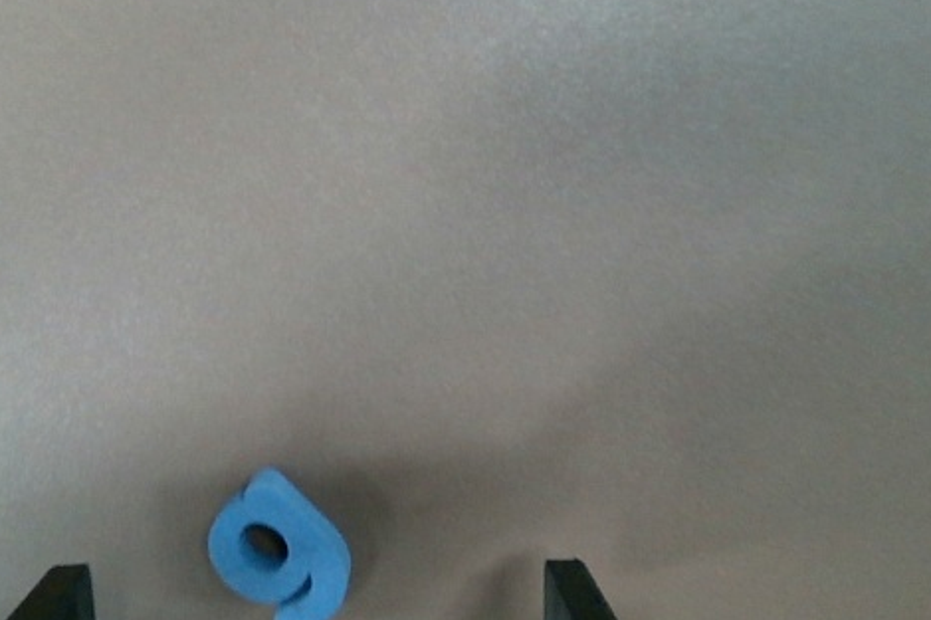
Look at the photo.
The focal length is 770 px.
How big is the gap between the gripper tips and the small blue letter at column 280, row 551, in cm?

1.2

